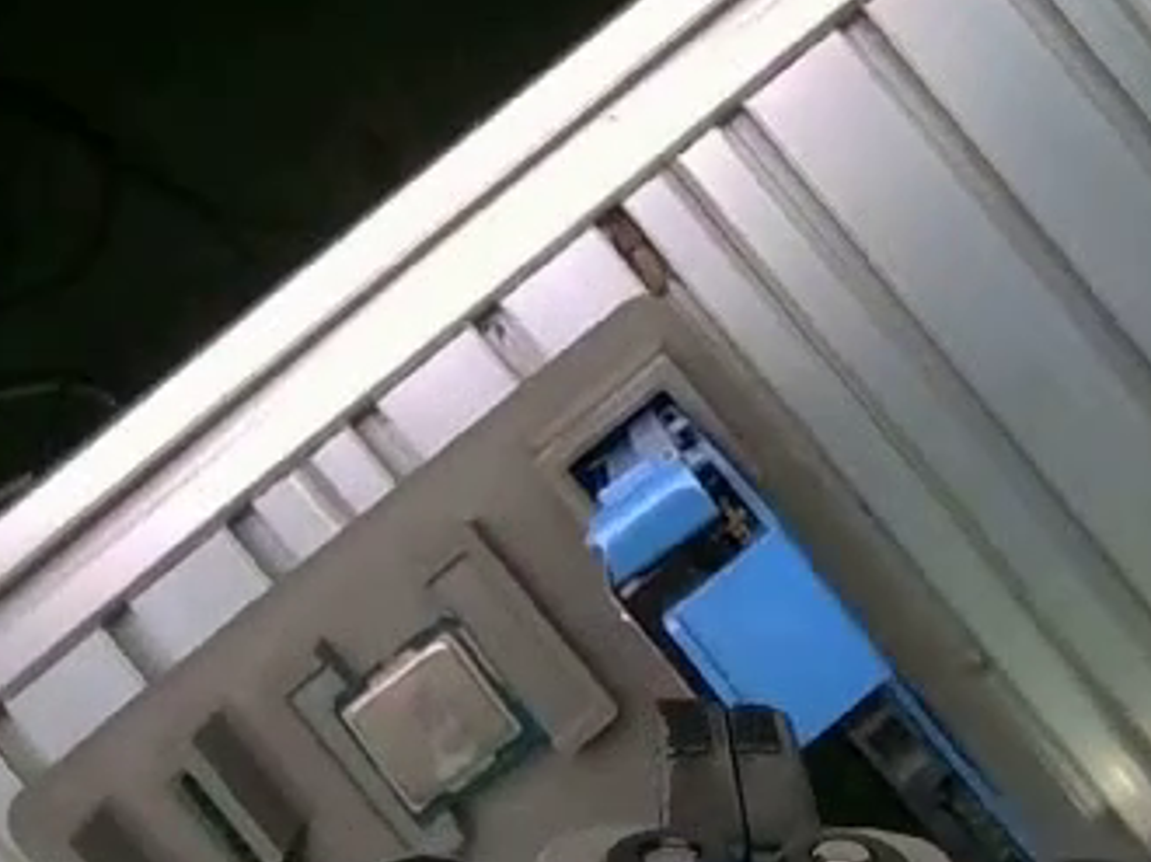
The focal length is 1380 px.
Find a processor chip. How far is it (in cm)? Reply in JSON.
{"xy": [430, 717], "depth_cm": 32.5}
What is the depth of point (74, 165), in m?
1.18
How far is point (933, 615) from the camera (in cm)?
35.1
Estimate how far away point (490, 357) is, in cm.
34.7
